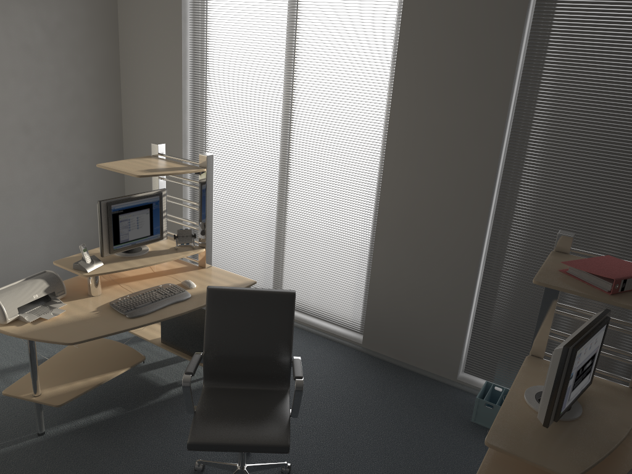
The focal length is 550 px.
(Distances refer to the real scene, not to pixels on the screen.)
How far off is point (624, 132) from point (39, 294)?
11.7 feet

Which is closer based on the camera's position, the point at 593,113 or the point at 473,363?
the point at 593,113

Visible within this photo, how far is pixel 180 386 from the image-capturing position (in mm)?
3841

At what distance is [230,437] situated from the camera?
2.61 metres

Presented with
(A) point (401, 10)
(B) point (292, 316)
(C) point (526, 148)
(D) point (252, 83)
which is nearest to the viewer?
(B) point (292, 316)

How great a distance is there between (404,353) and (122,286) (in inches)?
85.2

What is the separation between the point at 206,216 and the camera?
3864mm

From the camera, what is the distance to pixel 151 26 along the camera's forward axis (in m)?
4.83

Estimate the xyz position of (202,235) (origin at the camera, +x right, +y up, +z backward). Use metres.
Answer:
(-0.81, 0.01, -3.93)

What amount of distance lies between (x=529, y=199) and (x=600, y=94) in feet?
2.45

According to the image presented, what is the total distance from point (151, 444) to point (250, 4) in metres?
3.28

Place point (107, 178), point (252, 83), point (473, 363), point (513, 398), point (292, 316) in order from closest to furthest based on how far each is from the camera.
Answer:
point (513, 398)
point (292, 316)
point (473, 363)
point (252, 83)
point (107, 178)

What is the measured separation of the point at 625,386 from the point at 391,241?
1.86 metres

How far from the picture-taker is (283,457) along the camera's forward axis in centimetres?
326

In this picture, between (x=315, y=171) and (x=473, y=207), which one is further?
(x=315, y=171)

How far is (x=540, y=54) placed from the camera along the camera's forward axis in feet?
10.9

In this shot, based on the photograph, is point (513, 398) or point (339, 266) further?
point (339, 266)

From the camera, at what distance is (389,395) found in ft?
12.9

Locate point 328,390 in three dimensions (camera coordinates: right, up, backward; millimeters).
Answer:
(86, -1105, -3929)

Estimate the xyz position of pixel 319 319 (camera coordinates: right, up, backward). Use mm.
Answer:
(30, -727, -4829)

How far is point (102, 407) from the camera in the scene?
357cm

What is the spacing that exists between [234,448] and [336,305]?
6.99 feet

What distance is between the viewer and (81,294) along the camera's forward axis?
3455 millimetres
